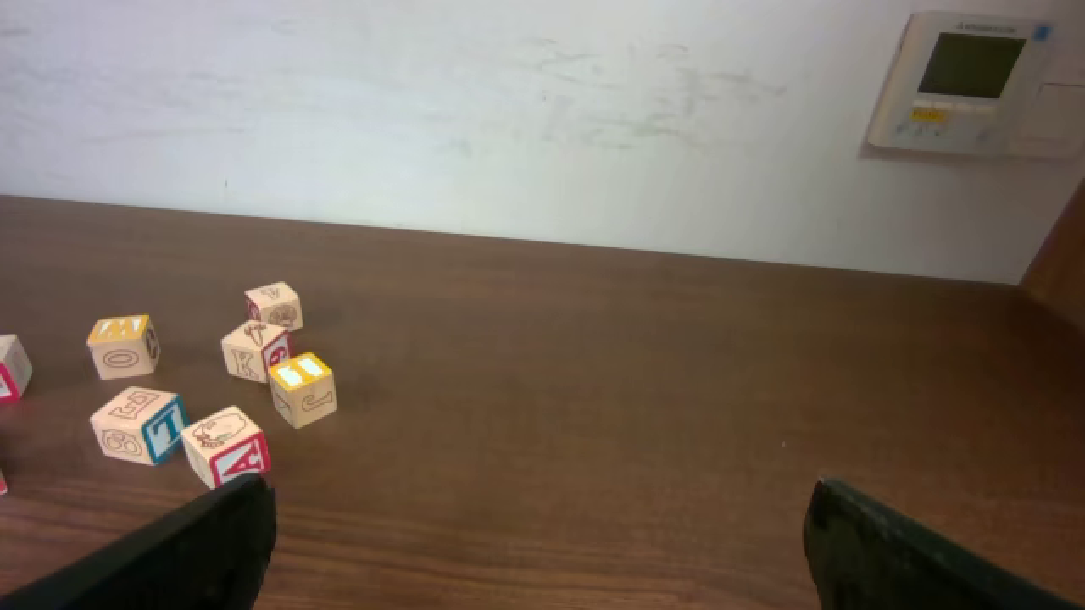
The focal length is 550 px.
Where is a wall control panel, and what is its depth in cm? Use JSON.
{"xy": [970, 85], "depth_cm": 53.0}
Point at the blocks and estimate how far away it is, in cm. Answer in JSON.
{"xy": [229, 448], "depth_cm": 28.9}
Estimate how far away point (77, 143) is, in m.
0.604
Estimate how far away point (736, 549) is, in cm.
29.6
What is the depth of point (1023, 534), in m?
0.323
